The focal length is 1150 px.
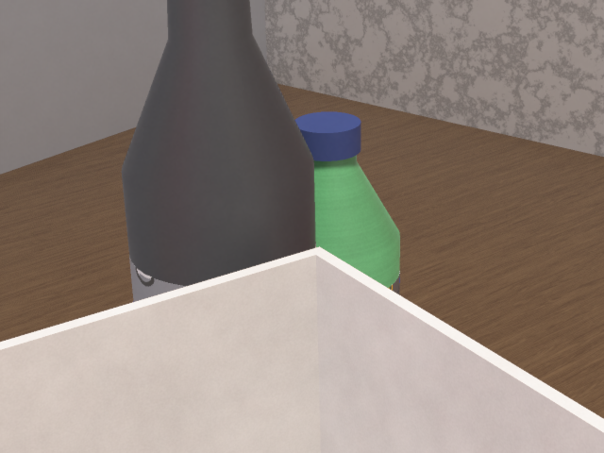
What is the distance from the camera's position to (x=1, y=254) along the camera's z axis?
115.07 inches

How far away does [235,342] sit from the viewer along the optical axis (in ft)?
1.332

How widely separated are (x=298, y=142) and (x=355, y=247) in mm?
80

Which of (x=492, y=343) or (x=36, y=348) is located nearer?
(x=36, y=348)

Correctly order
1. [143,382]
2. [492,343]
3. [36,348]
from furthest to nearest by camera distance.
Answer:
1. [492,343]
2. [143,382]
3. [36,348]

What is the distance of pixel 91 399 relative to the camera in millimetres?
380

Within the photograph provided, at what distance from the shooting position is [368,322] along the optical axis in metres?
0.394

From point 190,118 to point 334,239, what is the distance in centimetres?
11.0

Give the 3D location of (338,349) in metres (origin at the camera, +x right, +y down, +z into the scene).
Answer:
(0.013, 0.045, 0.416)

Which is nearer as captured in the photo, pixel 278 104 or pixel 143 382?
pixel 143 382

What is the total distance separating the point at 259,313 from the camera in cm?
40.8

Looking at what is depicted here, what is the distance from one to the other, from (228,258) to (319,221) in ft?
0.279

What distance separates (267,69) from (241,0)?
0.030 meters

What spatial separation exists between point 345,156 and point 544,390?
202 millimetres

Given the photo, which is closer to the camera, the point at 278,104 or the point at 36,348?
the point at 36,348

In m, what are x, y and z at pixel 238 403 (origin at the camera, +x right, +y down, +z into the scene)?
(-0.023, 0.064, 0.416)

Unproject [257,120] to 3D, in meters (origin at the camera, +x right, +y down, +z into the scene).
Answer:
(-0.017, -0.039, 0.427)

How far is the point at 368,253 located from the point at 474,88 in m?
3.242

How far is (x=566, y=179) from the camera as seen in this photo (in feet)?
10.786

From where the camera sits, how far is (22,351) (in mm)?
360

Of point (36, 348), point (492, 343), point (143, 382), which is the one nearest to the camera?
point (36, 348)

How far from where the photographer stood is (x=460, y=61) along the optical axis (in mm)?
3680

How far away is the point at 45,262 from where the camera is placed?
286.9cm
